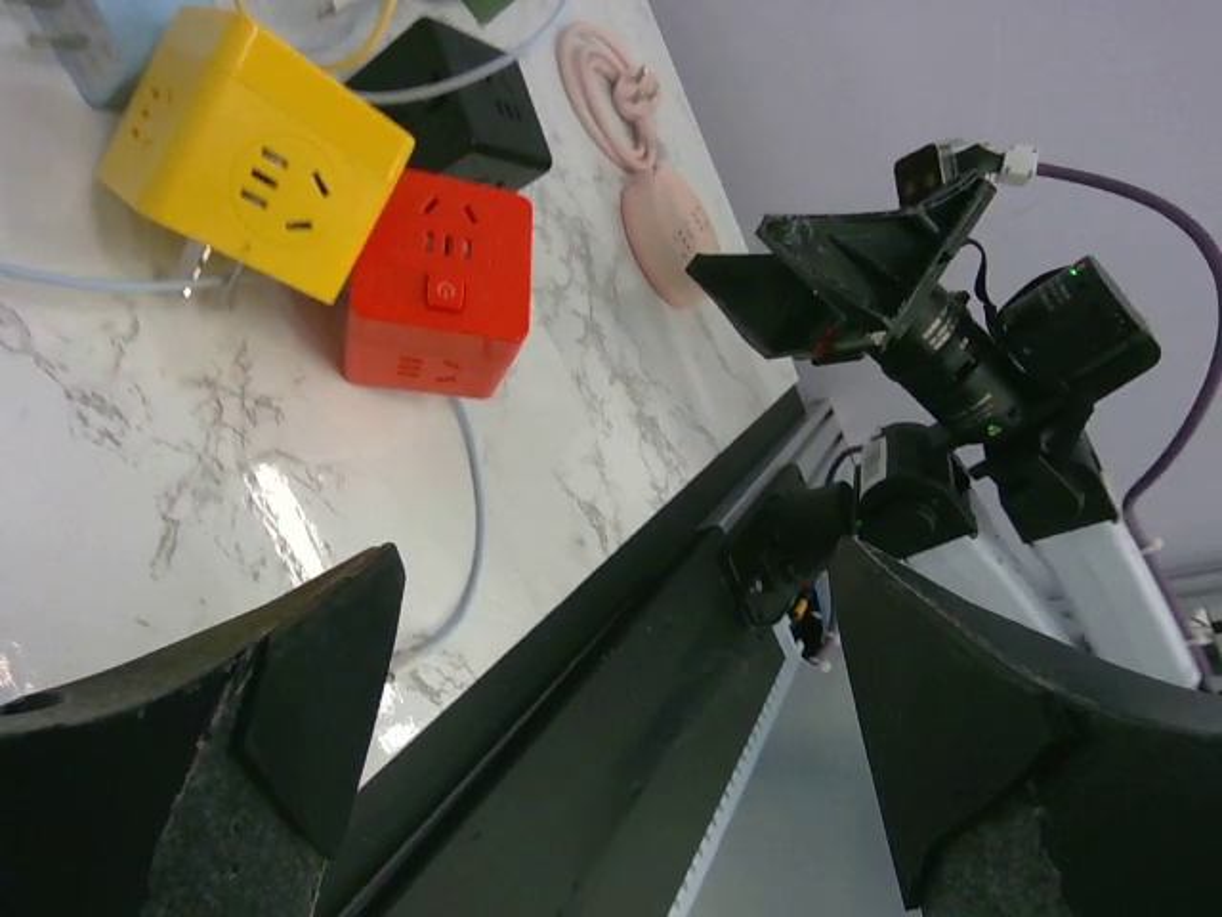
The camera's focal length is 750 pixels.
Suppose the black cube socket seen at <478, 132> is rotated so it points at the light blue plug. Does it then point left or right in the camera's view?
Left
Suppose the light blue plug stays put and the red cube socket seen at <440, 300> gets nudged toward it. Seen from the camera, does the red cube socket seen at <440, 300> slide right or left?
Left
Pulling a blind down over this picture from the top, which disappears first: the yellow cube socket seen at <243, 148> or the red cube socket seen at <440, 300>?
The yellow cube socket
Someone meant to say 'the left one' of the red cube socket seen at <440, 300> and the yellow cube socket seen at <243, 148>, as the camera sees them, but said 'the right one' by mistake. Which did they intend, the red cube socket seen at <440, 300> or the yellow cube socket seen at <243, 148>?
The yellow cube socket
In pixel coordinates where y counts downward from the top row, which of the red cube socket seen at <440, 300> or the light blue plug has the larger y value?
The red cube socket
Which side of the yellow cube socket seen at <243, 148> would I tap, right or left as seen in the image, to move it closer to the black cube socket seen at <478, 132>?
Left
